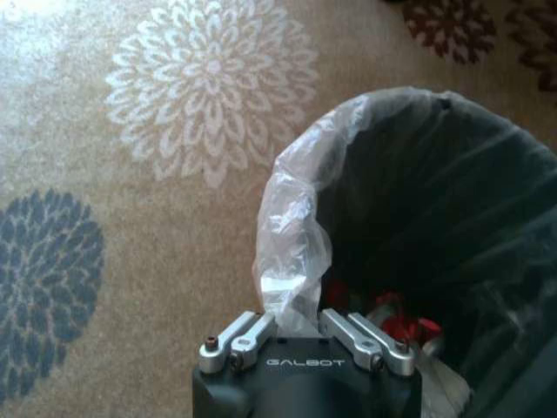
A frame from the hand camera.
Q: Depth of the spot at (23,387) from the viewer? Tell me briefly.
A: 0.419 m from the camera.
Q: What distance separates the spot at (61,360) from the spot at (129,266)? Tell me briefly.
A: Approximately 0.139 m.
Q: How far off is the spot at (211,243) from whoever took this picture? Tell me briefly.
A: 0.514 m.
